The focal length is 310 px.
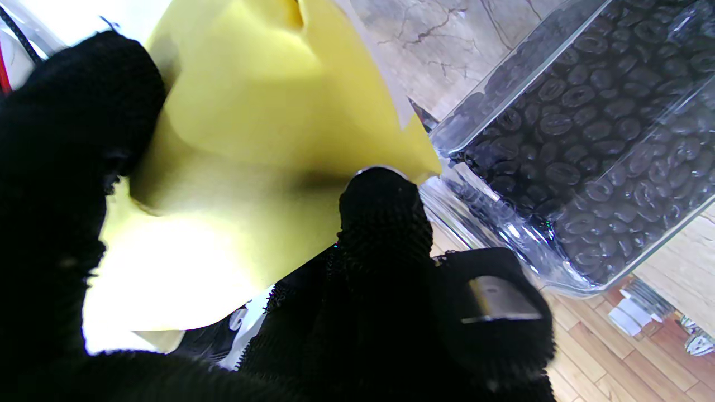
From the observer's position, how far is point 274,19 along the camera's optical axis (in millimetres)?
67

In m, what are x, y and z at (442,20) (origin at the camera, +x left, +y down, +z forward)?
(-0.089, -0.180, 0.288)

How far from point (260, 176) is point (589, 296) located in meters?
0.149

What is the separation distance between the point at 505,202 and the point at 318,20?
101mm

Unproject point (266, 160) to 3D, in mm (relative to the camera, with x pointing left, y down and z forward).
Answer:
(23, -14, 86)

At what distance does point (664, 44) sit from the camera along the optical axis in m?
0.113

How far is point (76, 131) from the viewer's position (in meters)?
0.061

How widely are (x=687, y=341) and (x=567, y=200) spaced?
560mm

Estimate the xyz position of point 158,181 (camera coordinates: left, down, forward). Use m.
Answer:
(0.052, -0.008, 0.084)

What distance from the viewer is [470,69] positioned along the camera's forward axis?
318mm

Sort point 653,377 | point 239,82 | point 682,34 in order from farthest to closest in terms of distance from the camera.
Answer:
1. point 653,377
2. point 682,34
3. point 239,82

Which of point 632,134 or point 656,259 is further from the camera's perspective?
point 656,259

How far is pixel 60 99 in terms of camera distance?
0.060 meters

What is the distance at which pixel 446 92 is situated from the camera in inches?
16.57

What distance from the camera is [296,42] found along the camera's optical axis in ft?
0.226

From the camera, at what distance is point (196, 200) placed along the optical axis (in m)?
0.090

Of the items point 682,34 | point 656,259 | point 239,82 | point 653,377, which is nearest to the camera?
point 239,82

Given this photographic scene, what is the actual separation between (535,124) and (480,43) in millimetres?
186

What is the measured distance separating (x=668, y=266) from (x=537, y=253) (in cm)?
30.9

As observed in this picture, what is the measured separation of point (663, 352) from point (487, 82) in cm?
55.9

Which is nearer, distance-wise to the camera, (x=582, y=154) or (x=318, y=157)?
(x=318, y=157)

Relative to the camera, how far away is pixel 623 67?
4.63 inches

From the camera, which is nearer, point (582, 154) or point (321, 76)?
point (321, 76)
